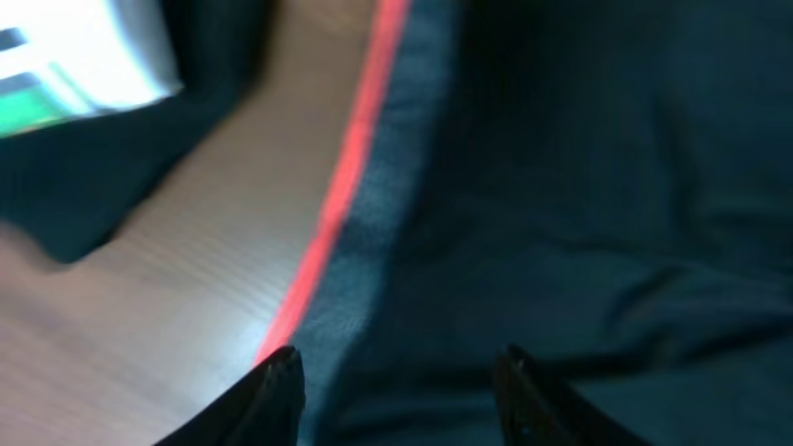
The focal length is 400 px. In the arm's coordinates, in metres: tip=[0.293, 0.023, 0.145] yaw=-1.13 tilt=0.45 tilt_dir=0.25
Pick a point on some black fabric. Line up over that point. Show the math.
Black fabric: pixel (83, 167)
Spot straight below the gripper: (375, 274)
Offset right in the image ~ -0.146 m
Offset up in the image ~ 0.059 m
Image right, in the arm's axes = (cos(yaw), sin(yaw)) = (cos(-1.13), sin(-1.13)) = (0.427, -0.904)
Image up, in the arm's axes = (-sin(yaw), cos(yaw)) = (0.904, 0.427)
Move = offset right * image right + offset up * image up = -0.146 * (0.427, -0.904) + 0.059 * (0.904, 0.427) = (-0.009, 0.157) m
New position = tip + move = (0.293, 0.023) + (-0.009, 0.157) = (0.284, 0.180) m
Length of the move = sqrt((-0.009)**2 + 0.157**2) = 0.157 m
Lined up already (within 0.02 m)? 0.157 >= 0.02, so no
